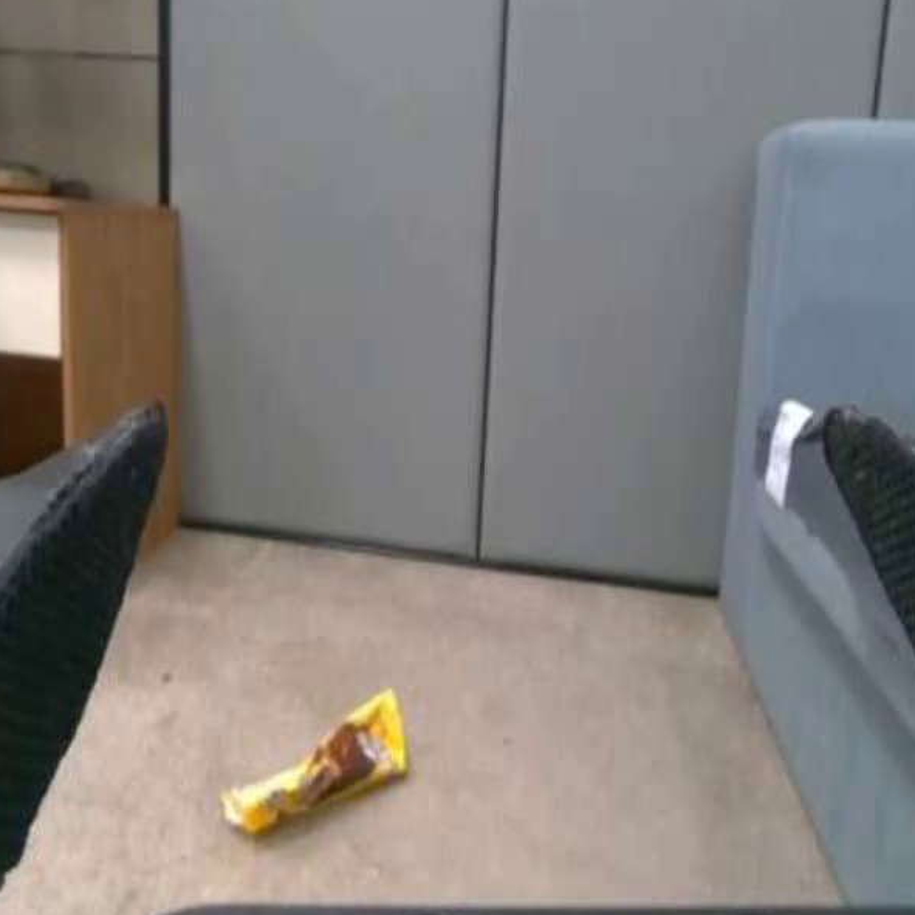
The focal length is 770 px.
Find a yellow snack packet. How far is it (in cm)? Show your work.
Pixel: (321, 768)
Edge pixels: (242, 832), (404, 726)
Size in pixels = √((404 - 242)² + (832 - 726)²) = 194 px
True size ≈ 18.9 cm
Distance = focal length · true size / size in pixels = 770 · 18.9 / 194 = 75.0 cm
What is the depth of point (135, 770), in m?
0.796
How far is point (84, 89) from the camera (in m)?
1.309
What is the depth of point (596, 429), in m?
1.262
